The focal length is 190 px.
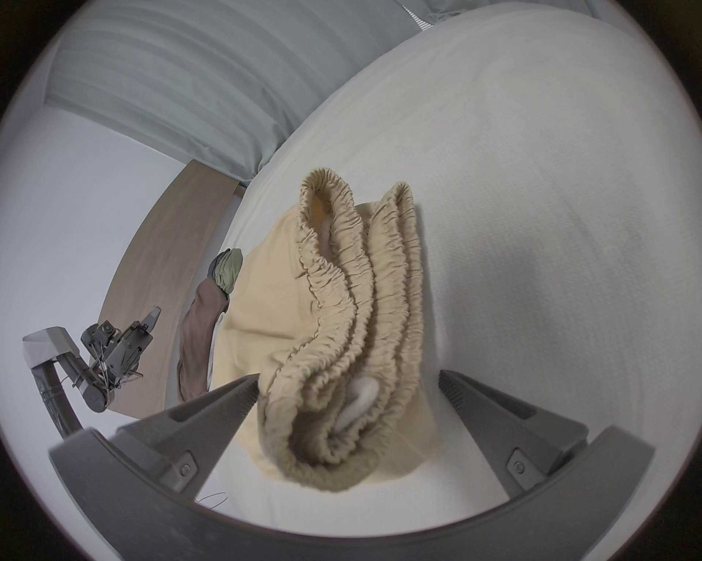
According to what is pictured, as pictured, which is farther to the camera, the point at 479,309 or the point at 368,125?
the point at 368,125

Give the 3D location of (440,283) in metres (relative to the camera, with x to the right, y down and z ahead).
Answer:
(0.046, 0.001, 0.090)

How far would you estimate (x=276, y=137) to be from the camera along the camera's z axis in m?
0.924

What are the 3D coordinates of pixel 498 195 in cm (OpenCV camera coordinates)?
(7.9, -4.5, 7.9)

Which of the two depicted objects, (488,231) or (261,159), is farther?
(261,159)

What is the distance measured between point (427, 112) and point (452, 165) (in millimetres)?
95

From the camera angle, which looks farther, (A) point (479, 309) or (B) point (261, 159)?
(B) point (261, 159)

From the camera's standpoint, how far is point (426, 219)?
10.8 cm

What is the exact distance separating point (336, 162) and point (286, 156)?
52.5cm

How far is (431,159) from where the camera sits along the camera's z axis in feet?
0.389

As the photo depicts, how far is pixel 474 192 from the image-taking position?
90 mm

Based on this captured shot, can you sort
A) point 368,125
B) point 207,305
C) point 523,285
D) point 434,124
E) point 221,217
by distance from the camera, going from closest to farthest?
point 523,285
point 434,124
point 368,125
point 207,305
point 221,217

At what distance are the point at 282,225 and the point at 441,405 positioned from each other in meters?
0.179

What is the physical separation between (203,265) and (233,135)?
0.823 meters

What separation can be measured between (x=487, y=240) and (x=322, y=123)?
0.571m

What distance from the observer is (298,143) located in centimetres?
55.2

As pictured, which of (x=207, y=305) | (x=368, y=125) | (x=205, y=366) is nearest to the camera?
(x=368, y=125)

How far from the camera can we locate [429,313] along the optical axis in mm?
89

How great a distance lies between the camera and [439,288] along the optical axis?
0.090 metres

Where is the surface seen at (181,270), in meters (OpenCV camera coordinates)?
(-0.852, -0.052, 0.764)

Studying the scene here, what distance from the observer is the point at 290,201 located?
313 millimetres

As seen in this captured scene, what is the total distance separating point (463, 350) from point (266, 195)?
60.6 cm

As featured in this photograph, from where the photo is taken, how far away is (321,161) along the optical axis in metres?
0.283
